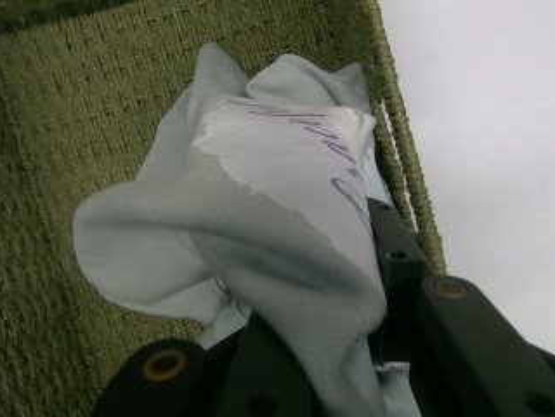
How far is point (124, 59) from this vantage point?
0.939ft

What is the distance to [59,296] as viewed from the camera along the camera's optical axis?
0.948ft

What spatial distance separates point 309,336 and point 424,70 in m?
0.269

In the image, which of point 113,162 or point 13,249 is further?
point 113,162

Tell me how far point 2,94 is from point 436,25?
325 mm

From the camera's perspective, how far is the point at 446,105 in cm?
27.7

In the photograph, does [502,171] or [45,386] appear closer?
[45,386]

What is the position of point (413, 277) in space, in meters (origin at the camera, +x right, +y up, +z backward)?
(0.029, -0.015, -0.078)

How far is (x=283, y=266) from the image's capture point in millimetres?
75

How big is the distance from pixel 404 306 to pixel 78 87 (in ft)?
0.965

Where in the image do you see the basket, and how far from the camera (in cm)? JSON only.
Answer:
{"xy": [44, 174], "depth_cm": 29.4}

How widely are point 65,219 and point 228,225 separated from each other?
10.28 inches

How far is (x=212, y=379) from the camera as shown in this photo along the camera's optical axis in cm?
6.4

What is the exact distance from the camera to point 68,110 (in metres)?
0.291

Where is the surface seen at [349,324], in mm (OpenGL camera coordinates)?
(13, -21, -67)

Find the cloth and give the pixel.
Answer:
(269, 216)

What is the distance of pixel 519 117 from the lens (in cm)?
27.4

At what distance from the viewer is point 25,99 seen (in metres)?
0.292
